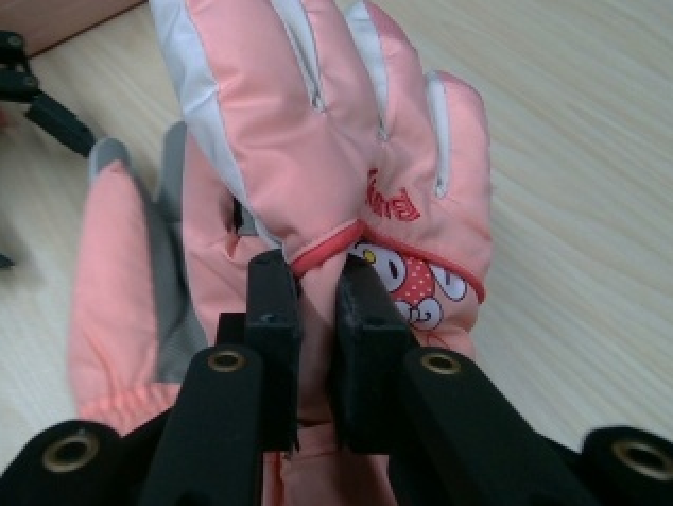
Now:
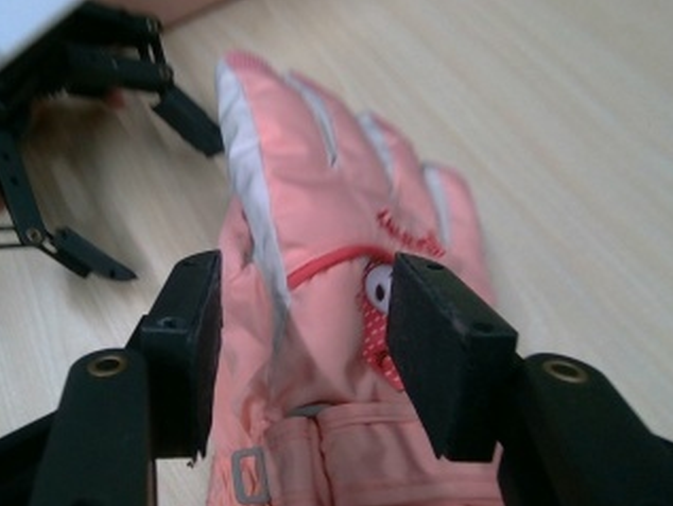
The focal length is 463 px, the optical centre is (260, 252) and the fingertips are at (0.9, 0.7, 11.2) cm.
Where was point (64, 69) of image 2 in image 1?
out of view
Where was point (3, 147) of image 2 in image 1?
out of view
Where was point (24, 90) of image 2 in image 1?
out of view
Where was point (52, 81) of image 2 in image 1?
out of view
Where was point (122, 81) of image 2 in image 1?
out of view
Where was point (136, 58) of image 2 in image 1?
[2, 70]
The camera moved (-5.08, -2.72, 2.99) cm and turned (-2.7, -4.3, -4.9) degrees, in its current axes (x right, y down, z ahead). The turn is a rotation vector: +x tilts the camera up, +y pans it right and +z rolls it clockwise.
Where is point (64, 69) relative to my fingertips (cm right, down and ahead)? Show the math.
Match in image 1: out of view, so can't triangulate
Depth ≈ 19.6 cm
Right of the camera = (x − centre x) × depth ÷ focal length = (64 − 260) × 19.6 ÷ 463 = -8.3 cm
Down from the camera = (y − centre y) × depth ÷ focal length = (69 − 252) × 19.6 ÷ 463 = -7.7 cm
From the fingertips = (right, down, depth) − fingertips = (-8.3, -7.7, 19.6) − (0.9, 0.7, 11.2) = (-9.2, -8.4, 8.4) cm
Between the fingers? no
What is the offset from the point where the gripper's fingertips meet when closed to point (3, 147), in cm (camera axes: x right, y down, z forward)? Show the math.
Match in image 1: out of view, so can't triangulate
Depth ≈ 18.6 cm
Right of the camera = (x − centre x) × depth ÷ focal length = (3 − 260) × 18.6 ÷ 463 = -10.3 cm
Down from the camera = (y − centre y) × depth ÷ focal length = (147 − 252) × 18.6 ÷ 463 = -4.2 cm
From the fingertips = (right, down, depth) − fingertips = (-10.3, -4.2, 18.6) − (0.9, 0.7, 11.2) = (-11.2, -4.9, 7.4) cm
Between the fingers? no
